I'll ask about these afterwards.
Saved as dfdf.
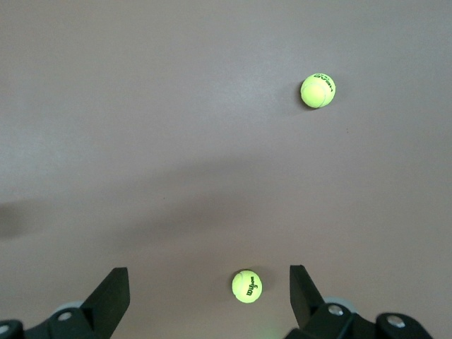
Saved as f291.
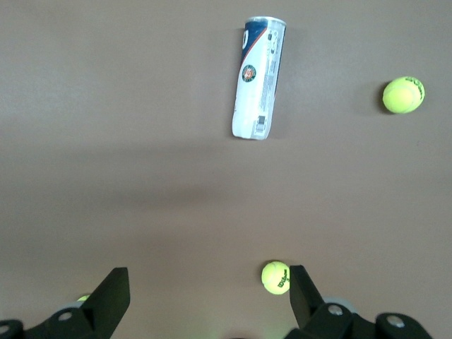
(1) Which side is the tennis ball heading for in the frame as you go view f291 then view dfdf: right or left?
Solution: Left
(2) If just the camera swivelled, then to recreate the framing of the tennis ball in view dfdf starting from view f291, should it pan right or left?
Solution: Right
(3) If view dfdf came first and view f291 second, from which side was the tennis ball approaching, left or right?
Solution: Left
